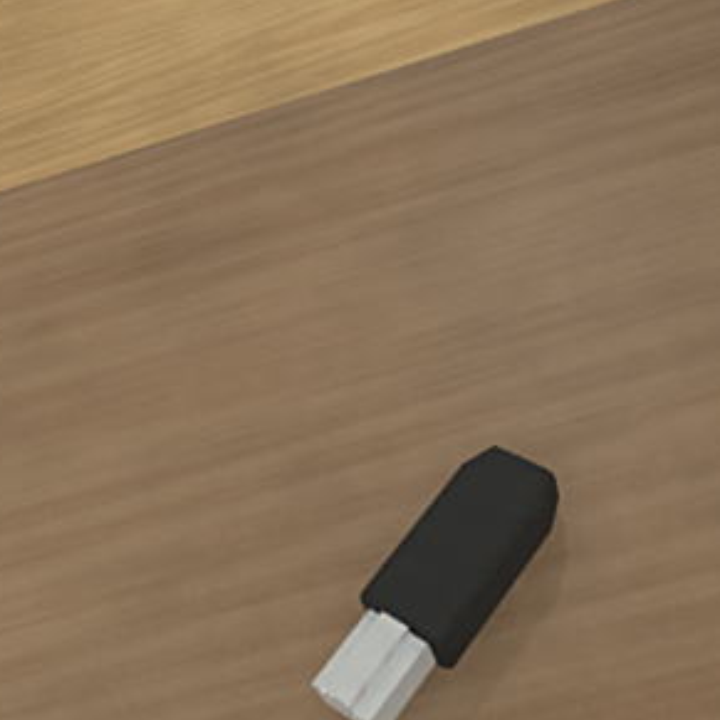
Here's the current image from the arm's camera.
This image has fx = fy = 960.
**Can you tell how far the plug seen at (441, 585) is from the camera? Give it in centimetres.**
~14.5 centimetres

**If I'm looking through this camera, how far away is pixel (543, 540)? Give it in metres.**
~0.156 metres

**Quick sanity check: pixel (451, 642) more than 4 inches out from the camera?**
yep

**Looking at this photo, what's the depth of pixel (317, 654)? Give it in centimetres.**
~15.6 centimetres

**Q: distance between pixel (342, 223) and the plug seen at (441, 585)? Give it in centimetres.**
~11.1 centimetres

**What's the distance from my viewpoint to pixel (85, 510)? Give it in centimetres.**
~19.3 centimetres

